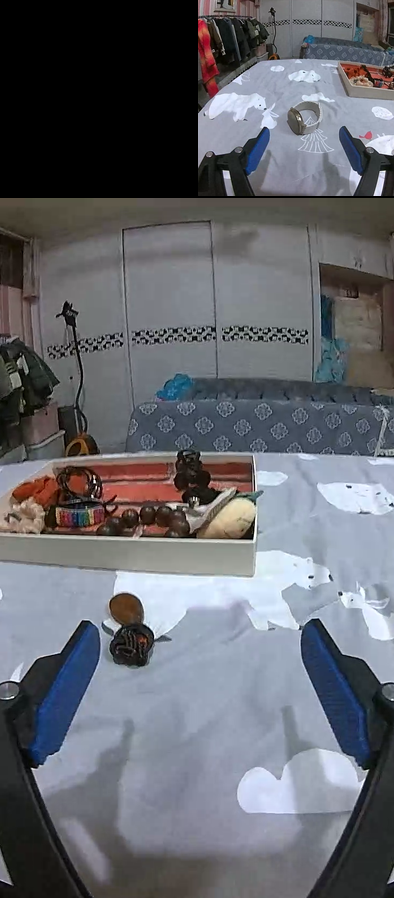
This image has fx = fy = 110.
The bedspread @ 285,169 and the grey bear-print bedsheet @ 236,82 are 339 mm apart.
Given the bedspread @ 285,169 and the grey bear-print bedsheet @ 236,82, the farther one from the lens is the grey bear-print bedsheet.
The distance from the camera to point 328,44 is 1378 mm.
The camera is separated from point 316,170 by 128 mm.
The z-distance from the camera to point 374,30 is 2552 mm.
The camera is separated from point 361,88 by 252 mm.
